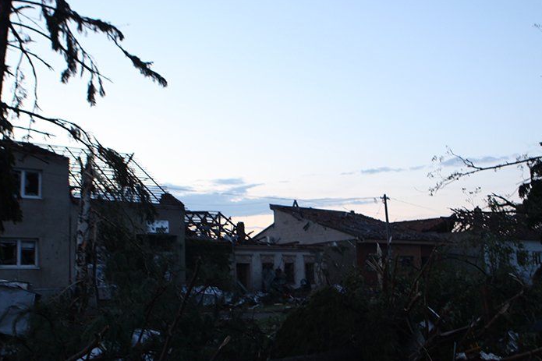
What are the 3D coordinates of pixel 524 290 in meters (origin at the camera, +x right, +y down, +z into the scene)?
(3.57, 1.55, 8.90)

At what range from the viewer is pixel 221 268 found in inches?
309

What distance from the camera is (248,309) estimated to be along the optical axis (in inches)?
328

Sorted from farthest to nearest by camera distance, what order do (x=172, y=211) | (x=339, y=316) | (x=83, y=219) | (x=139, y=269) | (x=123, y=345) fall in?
1. (x=172, y=211)
2. (x=83, y=219)
3. (x=139, y=269)
4. (x=339, y=316)
5. (x=123, y=345)

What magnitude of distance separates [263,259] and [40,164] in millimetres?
13638

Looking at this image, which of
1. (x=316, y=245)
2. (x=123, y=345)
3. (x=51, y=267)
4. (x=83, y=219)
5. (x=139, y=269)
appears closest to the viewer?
(x=123, y=345)

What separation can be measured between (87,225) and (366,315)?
610cm

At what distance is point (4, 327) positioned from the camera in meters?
8.28

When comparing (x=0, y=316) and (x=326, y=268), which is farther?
(x=326, y=268)

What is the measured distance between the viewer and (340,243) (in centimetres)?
3423

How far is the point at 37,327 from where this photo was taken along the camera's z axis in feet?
19.9

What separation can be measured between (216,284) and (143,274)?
1836mm

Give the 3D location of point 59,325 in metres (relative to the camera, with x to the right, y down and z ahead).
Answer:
(-2.01, 1.39, 6.30)

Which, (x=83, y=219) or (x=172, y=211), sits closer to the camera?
(x=83, y=219)

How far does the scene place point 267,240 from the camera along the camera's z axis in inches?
1618

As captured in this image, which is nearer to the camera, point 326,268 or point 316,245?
point 326,268

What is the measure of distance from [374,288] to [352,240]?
80.0 feet

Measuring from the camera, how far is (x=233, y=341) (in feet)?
24.0

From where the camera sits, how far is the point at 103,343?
618 centimetres

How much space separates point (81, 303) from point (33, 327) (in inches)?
122

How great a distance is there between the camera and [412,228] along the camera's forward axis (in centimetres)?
4355

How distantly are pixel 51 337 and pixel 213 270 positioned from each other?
1.95 m

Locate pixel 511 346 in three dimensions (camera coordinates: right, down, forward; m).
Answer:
(3.19, 2.20, 8.37)
